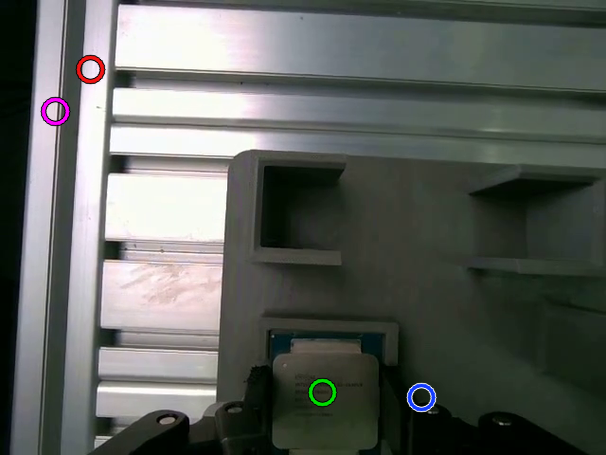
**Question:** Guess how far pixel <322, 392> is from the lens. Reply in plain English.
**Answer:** Pixel <322, 392> has a depth from the camera of 14.9 centimeters.

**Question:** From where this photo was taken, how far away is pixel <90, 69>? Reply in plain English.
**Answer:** The distance between the lens and pixel <90, 69> is 17.3 centimeters.

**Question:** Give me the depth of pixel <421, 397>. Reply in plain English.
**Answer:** The estimated depth of pixel <421, 397> from the camera is 16.5 centimeters.

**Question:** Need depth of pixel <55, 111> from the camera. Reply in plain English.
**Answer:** Pixel <55, 111> sits 17.1 centimeters from the camera.

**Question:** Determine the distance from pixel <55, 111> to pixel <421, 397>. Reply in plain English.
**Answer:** Between pixel <55, 111> and pixel <421, 397>, the distance is 21.1 centimeters.

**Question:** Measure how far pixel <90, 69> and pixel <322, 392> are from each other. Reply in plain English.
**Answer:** Going straight from pixel <90, 69> to pixel <322, 392> covers 17.8 centimeters.

